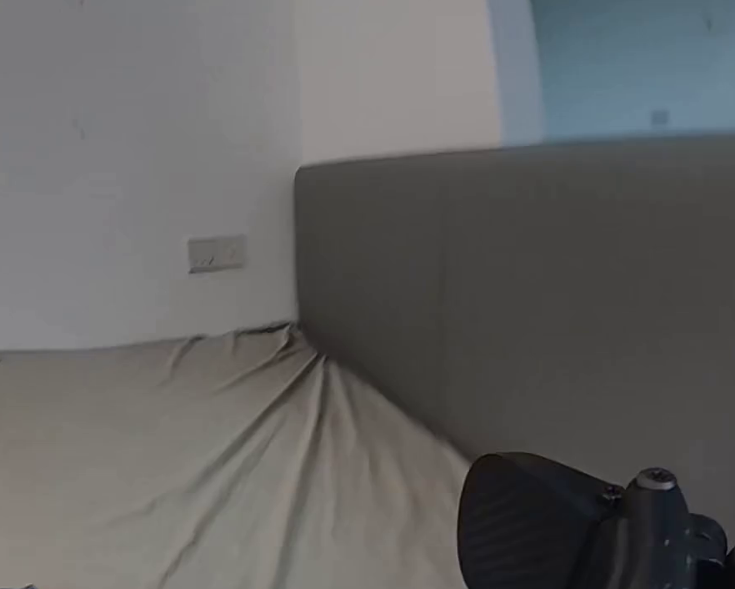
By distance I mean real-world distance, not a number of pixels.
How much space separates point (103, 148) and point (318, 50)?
27.03 inches

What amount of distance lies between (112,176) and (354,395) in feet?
2.911

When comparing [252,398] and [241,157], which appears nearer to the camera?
[252,398]

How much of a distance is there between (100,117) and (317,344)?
0.906 metres

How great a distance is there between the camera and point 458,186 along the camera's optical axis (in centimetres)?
74.2

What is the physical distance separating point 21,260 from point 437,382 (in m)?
1.140

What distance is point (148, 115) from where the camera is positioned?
1175 millimetres

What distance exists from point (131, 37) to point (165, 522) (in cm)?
125.4

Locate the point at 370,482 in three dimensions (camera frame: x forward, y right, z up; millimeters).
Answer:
(753, 20, -304)

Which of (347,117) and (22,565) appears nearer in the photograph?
(22,565)

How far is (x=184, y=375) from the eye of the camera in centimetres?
109.9

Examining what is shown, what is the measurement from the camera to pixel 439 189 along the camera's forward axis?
2.584 ft

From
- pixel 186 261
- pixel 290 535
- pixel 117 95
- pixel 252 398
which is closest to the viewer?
pixel 290 535

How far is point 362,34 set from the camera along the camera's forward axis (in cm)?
102.1

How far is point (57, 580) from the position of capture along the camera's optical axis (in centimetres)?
43.7

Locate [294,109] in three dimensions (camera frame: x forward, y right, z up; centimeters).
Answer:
(138.6, -20.6, 57.1)

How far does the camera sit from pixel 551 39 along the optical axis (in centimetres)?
491.3

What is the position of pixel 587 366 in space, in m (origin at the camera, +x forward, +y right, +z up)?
(0.565, 0.278, -0.093)

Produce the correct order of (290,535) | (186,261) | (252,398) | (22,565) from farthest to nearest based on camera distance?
(186,261)
(252,398)
(290,535)
(22,565)

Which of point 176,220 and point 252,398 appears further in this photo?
point 176,220

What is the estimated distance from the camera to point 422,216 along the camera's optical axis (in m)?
0.836

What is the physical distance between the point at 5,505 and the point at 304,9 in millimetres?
1445

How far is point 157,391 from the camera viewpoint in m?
0.998
